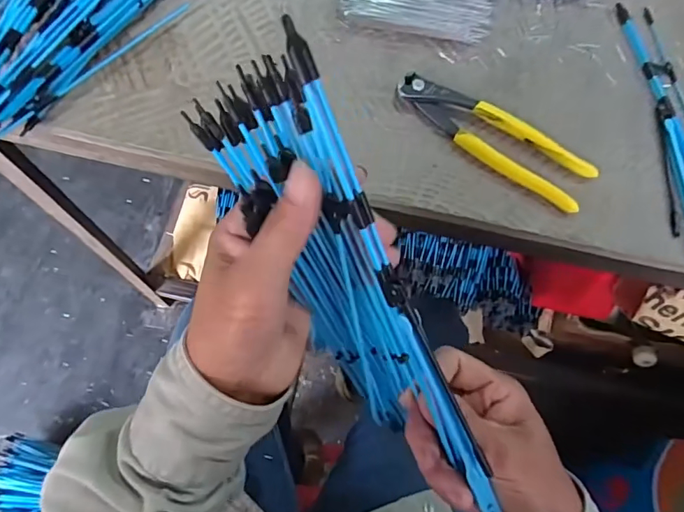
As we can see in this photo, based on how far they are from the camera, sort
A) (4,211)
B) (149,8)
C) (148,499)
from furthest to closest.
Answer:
1. (4,211)
2. (149,8)
3. (148,499)

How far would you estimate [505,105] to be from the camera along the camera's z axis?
1.327ft

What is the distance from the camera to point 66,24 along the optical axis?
35.4 cm

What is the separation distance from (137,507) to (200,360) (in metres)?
0.075

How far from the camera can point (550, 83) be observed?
1.380 ft

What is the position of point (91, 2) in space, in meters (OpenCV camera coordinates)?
(-0.194, -0.197, 0.365)

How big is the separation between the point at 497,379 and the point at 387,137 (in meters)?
0.200

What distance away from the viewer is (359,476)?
501 mm

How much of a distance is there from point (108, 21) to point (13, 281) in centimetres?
89.8

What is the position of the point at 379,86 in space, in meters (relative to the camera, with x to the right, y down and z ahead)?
(0.030, -0.142, 0.402)

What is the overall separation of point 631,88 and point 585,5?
0.092 meters

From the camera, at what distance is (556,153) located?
382 millimetres

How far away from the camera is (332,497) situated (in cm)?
50.5

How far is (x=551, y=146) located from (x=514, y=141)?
2.8 cm

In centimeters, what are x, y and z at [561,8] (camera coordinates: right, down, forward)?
(20.0, -22.7, 44.6)

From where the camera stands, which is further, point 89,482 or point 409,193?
point 409,193

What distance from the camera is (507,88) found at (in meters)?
0.412

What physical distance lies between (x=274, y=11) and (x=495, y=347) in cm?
86.1

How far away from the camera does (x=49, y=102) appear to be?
0.356 m

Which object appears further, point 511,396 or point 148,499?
point 511,396

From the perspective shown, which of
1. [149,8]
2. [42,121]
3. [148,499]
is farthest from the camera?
[149,8]

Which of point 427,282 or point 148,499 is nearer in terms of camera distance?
point 148,499

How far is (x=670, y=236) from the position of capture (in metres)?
0.376
